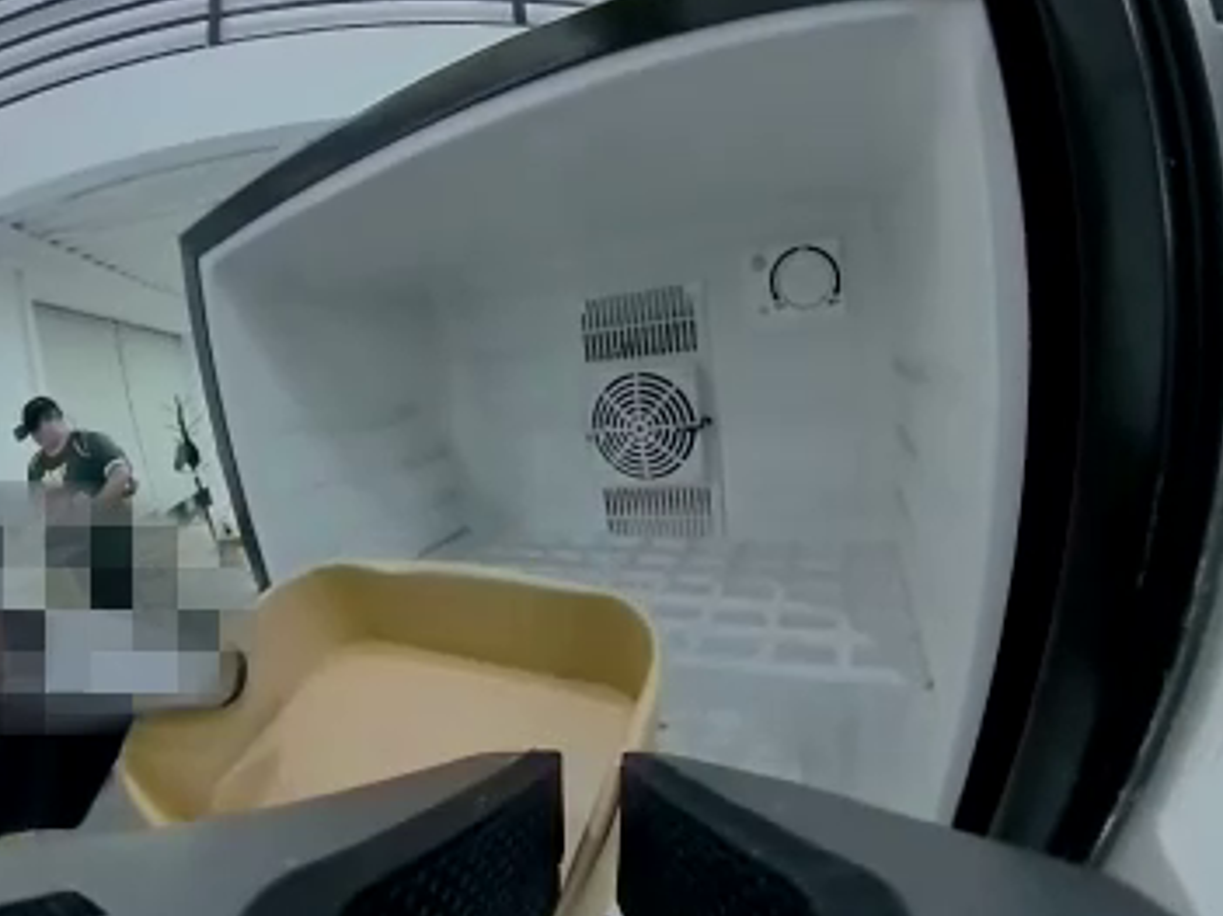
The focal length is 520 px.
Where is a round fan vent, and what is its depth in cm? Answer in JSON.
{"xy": [642, 419], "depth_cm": 37.7}
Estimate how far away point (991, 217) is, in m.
0.112
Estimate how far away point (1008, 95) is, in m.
0.097
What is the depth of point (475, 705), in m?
0.165
